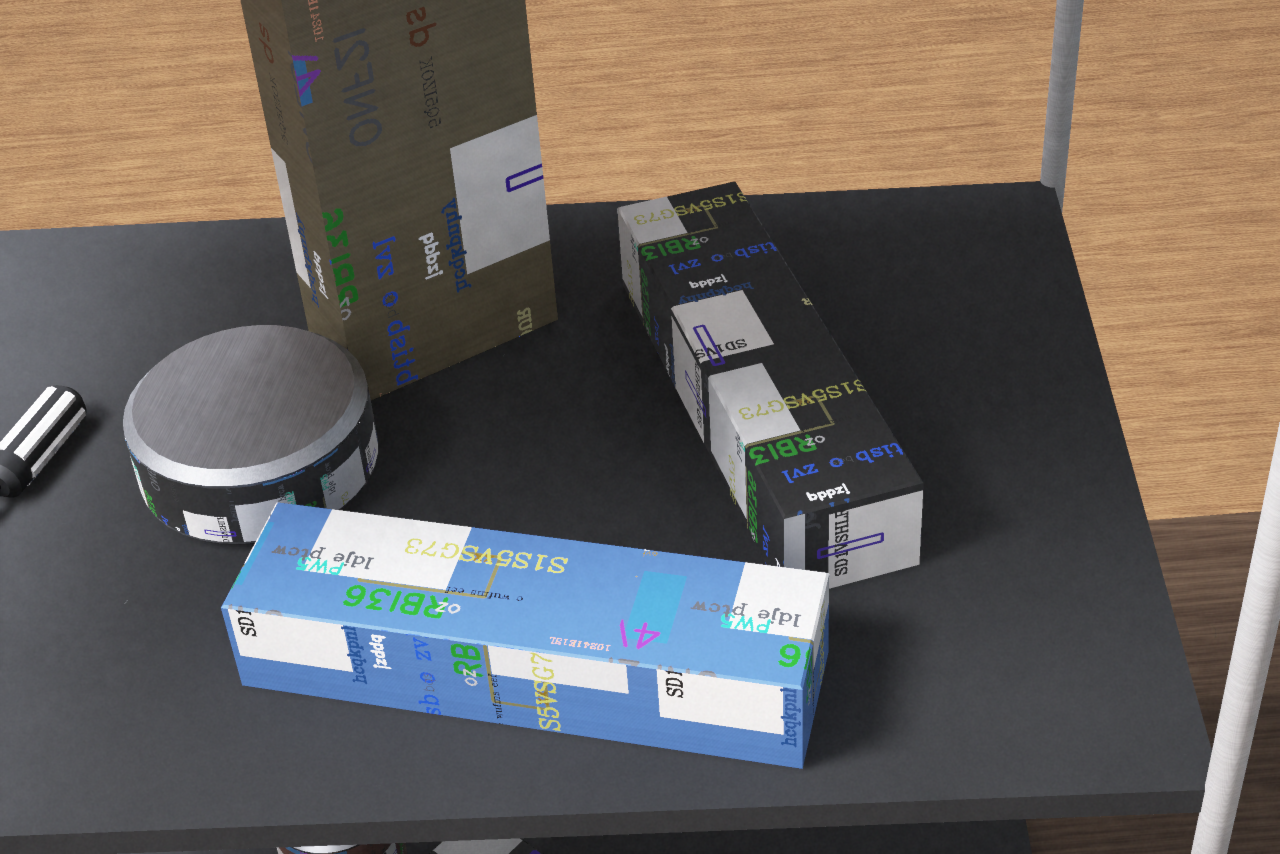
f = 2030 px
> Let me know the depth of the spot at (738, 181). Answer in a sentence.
It's 118.4 inches away.
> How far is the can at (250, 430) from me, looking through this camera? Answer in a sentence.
It's roughly 27.1 inches from the lens.
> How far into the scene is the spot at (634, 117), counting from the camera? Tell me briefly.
124.2 inches.
